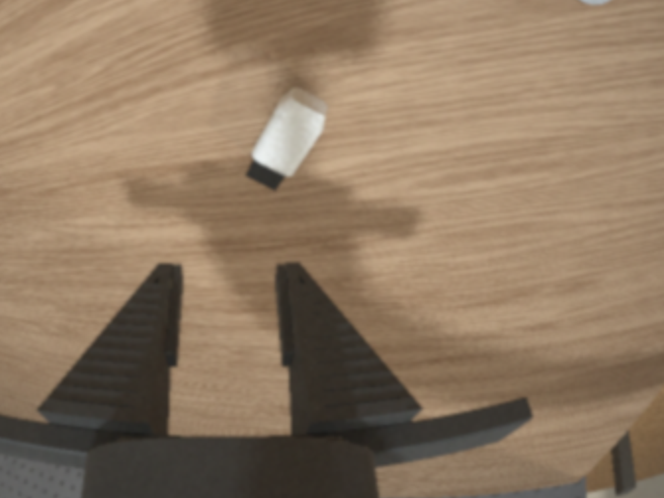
depth to the plug at [287, 137] (centimeters): 15.4
point [627, 149] depth (from camera) (centimeters): 15.9
point [655, 155] range from camera (centimeters): 15.9
point [10, 267] distance from lens (centimeters): 27.2
point [141, 151] camera depth (centimeters): 18.1
d_depth(point [536, 259], point [293, 95]) (centimeters): 6.1
